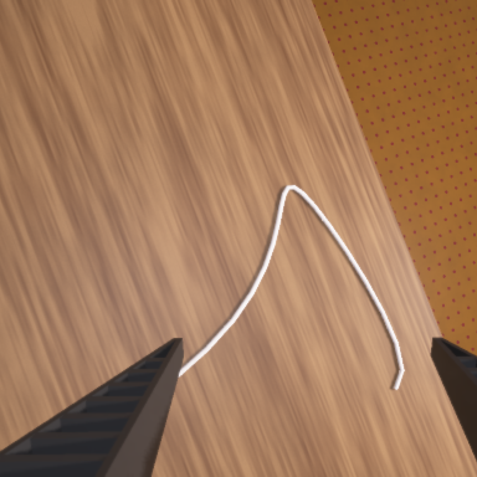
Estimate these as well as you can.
Input: Relative to the hand, does point x=468, y=452 fall on the left or right? Reply in plain English.
Output: My answer: right.
Input: Before grasping point x=5, y=4, what lateral and vertical alignment move is needed? Answer in centimeters. Reply in plain English.
Output: About 17.4cm left and 13.8cm up.
Input: In this picture, how far from the camera is point x=468, y=452? Answer in centimeters. Reply in plain English.
Output: Estimated at 32.9cm.
Input: So how far away from us is point x=299, y=345 in this picture? Answer in centimeters. Reply in plain English.
Output: 30.5cm, roughly.
Input: How far above or below the gripper's pointing line does point x=468, y=452 sit in the in-hand camera? Answer in centimeters. Reply in plain English.
Output: Should be 15.6cm down.
